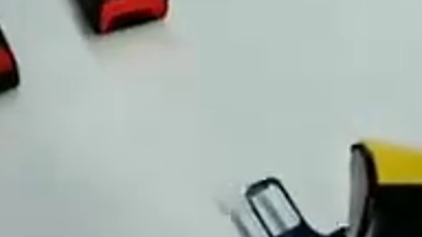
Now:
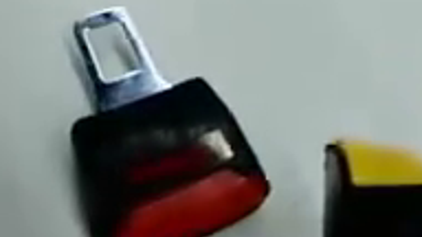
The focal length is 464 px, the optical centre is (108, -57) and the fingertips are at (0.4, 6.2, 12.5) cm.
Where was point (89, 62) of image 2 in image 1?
[260, 221]
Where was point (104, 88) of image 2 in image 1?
out of view
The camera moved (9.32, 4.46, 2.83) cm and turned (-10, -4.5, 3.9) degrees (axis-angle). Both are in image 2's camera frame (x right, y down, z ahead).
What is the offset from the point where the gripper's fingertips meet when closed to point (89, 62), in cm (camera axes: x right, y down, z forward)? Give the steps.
Same point in image 1: (260, 221)
Lens distortion: too large to triangulate
Depth: about 16.1 cm
Right of the camera: about -0.7 cm
Down from the camera: about 4.3 cm
Offset = (right, down, depth) - fingertips = (-0.7, 4.3, 16.1) - (0.4, 6.2, 12.5) = (-1.1, -1.9, 3.6) cm
Between the fingers? no
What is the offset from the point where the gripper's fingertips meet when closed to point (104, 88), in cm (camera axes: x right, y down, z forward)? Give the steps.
Same point in image 1: out of view, so can't triangulate
Depth: about 15.1 cm
Right of the camera: about -0.1 cm
Down from the camera: about 4.9 cm
Offset = (right, down, depth) - fingertips = (-0.1, 4.9, 15.1) - (0.4, 6.2, 12.5) = (-0.5, -1.3, 2.6) cm
Between the fingers? no
